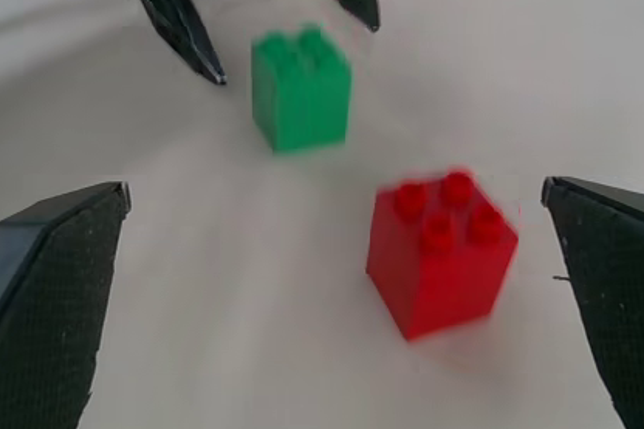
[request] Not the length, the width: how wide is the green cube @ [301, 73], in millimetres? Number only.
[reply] 40
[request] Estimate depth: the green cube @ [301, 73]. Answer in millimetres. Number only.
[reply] 229
